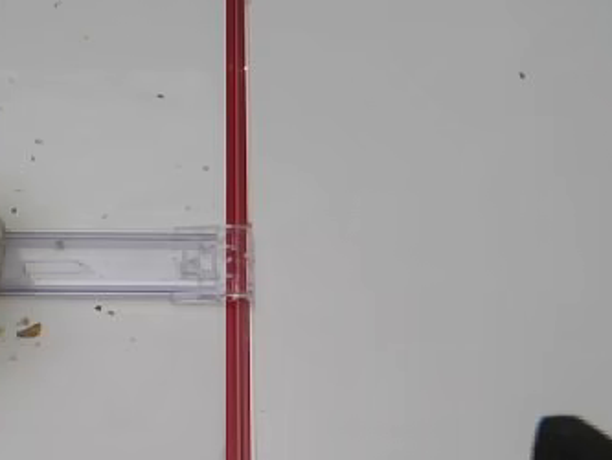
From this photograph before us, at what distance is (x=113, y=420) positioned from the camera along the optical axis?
0.358 metres

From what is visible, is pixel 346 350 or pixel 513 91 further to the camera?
pixel 513 91

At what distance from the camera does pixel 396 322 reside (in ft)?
1.308

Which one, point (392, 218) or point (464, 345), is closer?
point (464, 345)

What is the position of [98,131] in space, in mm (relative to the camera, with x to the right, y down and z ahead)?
(-106, -51, 452)

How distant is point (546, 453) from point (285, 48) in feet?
1.337

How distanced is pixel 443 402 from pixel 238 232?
12.0cm

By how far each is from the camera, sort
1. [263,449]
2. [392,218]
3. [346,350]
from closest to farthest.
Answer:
[263,449] < [346,350] < [392,218]

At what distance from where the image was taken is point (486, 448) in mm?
367

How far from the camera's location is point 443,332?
39.8 centimetres

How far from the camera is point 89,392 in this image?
36.4cm

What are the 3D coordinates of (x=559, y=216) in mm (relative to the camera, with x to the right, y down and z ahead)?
(120, -7, 443)

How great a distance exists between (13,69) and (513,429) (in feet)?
1.020

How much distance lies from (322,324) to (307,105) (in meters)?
0.134

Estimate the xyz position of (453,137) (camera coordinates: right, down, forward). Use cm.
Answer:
(7.4, -4.7, 46.9)

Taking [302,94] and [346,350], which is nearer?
[346,350]

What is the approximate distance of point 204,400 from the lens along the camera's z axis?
36.8cm

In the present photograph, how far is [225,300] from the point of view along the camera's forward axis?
0.397m

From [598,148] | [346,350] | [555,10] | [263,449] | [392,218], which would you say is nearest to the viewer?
[263,449]

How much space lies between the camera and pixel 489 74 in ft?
1.638

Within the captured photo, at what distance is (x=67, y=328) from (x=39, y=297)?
0.84 inches

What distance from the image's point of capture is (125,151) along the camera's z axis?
44.5 centimetres

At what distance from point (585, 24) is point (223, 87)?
21.1cm
